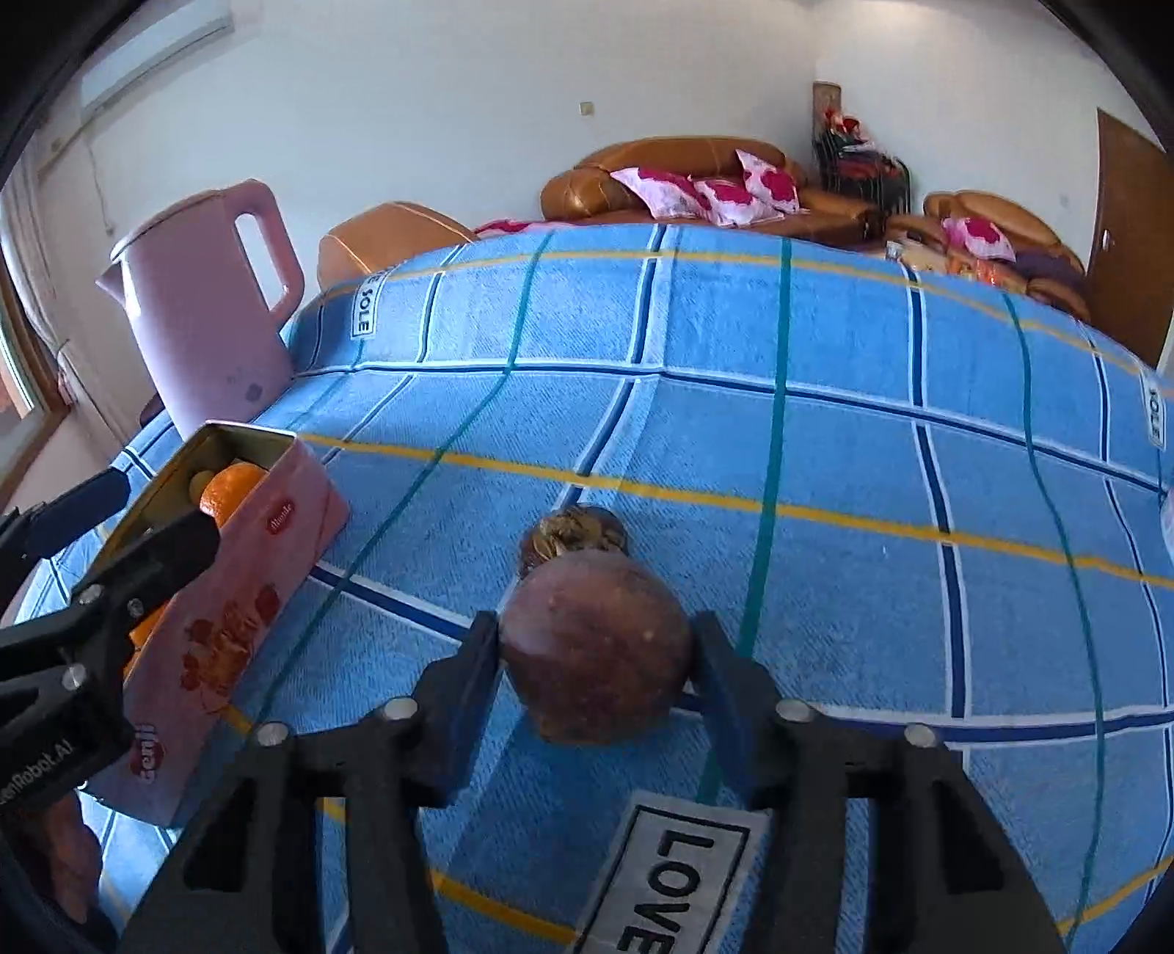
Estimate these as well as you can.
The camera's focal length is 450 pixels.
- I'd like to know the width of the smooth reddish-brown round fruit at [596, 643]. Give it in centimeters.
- Looks like 4.3 centimeters.
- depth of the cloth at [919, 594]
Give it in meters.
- 0.126 meters from the camera.
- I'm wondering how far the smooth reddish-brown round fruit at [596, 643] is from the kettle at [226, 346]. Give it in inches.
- About 15.1 inches apart.
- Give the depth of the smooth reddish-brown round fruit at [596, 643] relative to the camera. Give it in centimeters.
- 9.3 centimeters, roughly.
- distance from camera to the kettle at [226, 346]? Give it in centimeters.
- Roughly 26.4 centimeters.
